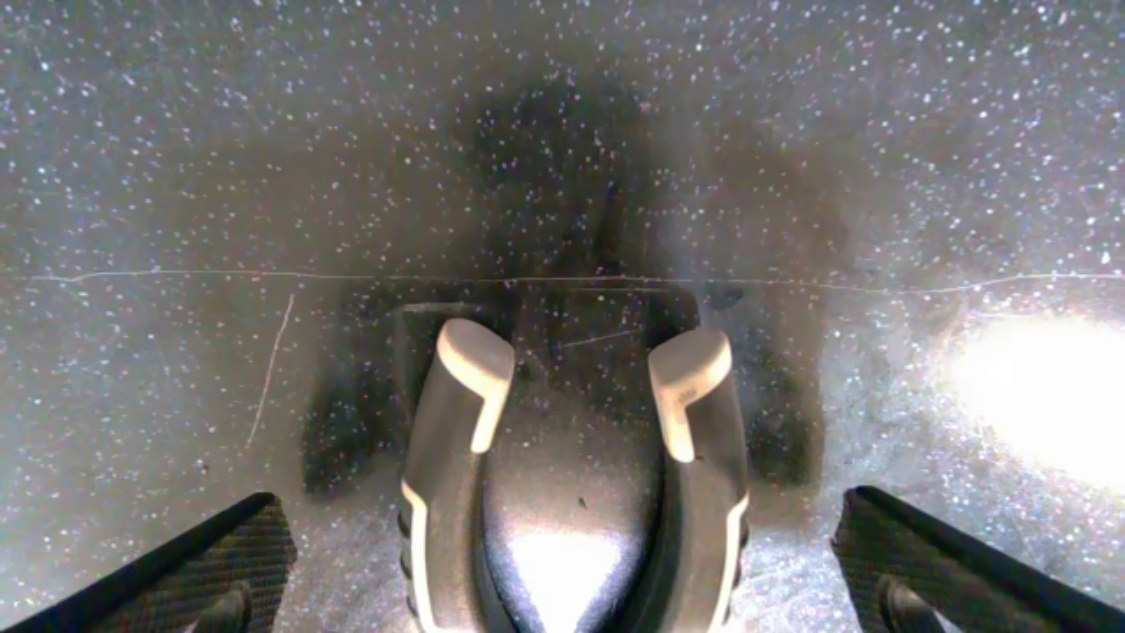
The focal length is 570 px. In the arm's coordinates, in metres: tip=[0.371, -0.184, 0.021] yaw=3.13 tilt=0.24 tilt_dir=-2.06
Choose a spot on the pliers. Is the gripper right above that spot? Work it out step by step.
Pliers: pixel (461, 466)
Where the gripper would land: (549, 502)
Gap right in the image ~ -0.014 m
Gap up in the image ~ 0.016 m
Image right, in the arm's axes = (cos(yaw), sin(yaw)) = (cos(3.13), sin(3.13)) = (-1.000, 0.012)
Image up, in the arm's axes = (-sin(yaw), cos(yaw)) = (-0.012, -1.000)
Move = gap right * image right + gap up * image up = -0.014 * (-1.000, 0.012) + 0.016 * (-0.012, -1.000) = (0.014, -0.016) m
Target = tip + move = (0.371, -0.184) + (0.014, -0.016) = (0.385, -0.200) m
Distance to move = sqrt(0.014**2 + (-0.016)**2) = 0.021 m
Lined up (within 0.02 m)? 0.021 >= 0.02, so no
